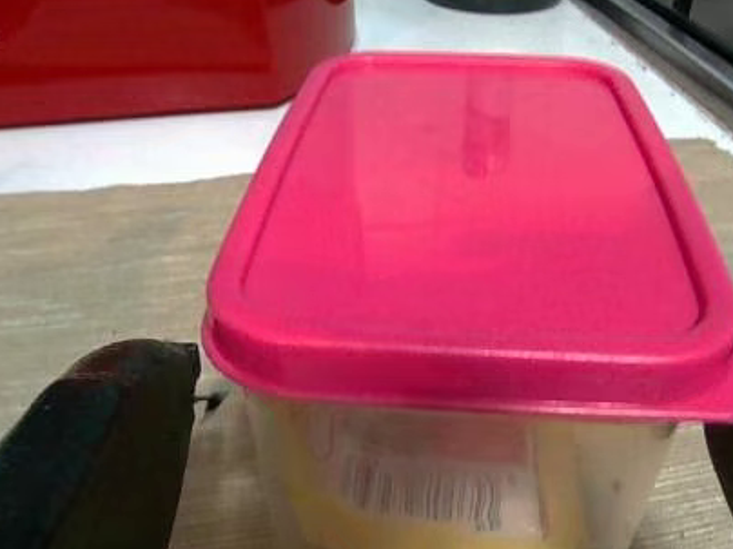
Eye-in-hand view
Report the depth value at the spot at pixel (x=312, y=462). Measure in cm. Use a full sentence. From the viewpoint of this photo, the spot at pixel (x=312, y=462) is 9.2 cm away.
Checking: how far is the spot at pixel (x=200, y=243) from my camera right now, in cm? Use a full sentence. The spot at pixel (x=200, y=243) has a depth from the camera of 20.3 cm.
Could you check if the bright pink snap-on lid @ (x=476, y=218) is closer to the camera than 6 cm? nope
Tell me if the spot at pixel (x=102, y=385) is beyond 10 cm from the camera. nope
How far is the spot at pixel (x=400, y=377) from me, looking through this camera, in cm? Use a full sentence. Relative to the camera, the spot at pixel (x=400, y=377) sits at a depth of 7.4 cm.
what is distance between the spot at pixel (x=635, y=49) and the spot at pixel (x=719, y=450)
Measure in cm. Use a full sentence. distance from the spot at pixel (x=635, y=49) to the spot at pixel (x=719, y=450) is roughly 28.1 cm
